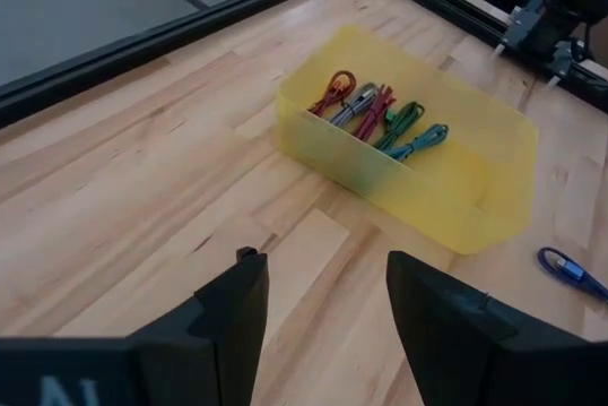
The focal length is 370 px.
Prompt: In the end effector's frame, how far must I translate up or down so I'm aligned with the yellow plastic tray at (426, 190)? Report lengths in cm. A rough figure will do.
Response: 4 cm down.

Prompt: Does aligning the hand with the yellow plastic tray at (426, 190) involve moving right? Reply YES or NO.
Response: YES.

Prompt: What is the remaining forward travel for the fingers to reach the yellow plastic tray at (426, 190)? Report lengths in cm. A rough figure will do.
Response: 21 cm.

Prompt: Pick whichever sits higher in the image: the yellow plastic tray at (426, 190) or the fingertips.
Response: The yellow plastic tray at (426, 190).

